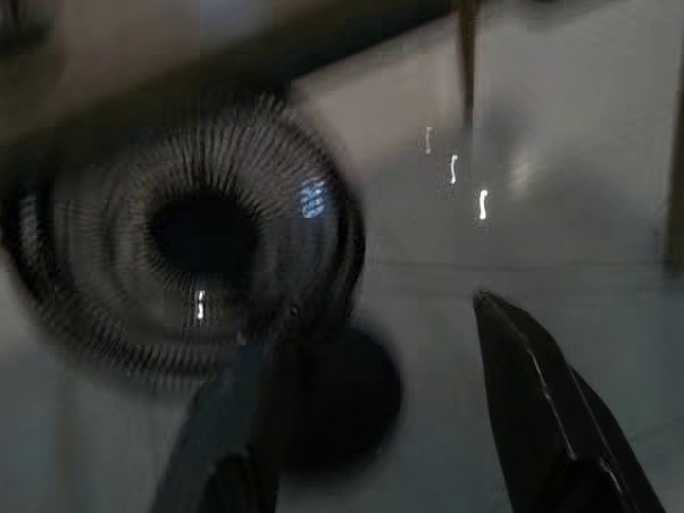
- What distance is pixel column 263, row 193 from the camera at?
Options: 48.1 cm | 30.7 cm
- 48.1 cm
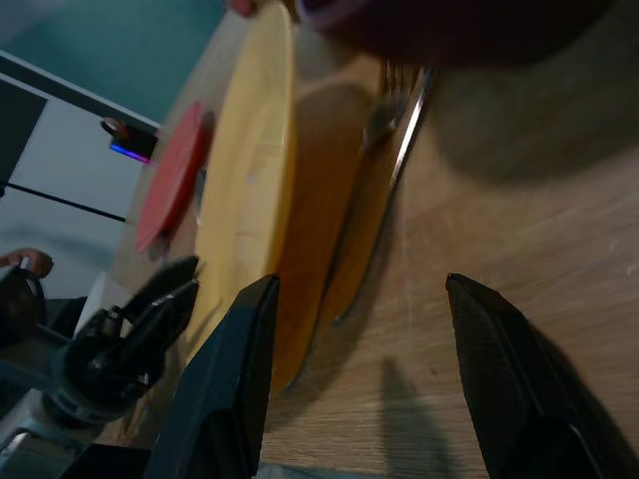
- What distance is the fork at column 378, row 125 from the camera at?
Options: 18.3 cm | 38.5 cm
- 18.3 cm
